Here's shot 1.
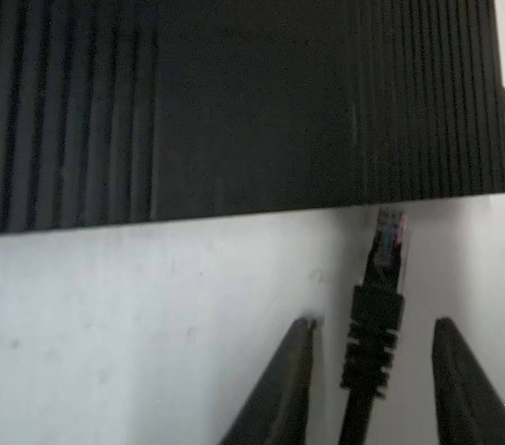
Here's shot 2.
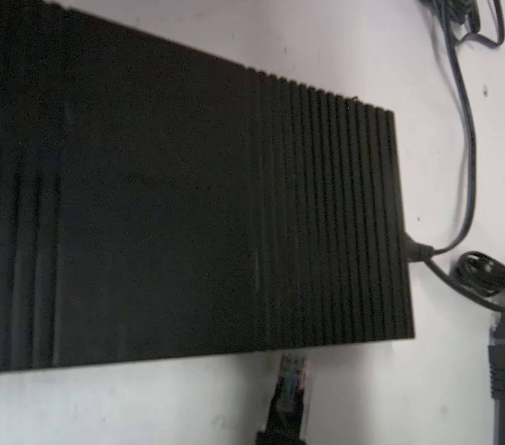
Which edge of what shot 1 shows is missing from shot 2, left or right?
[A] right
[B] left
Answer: B
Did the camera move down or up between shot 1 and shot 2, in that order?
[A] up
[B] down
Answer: A
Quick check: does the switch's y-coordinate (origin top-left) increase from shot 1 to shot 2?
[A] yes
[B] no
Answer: A
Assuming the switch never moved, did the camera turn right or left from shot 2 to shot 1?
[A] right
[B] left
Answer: B
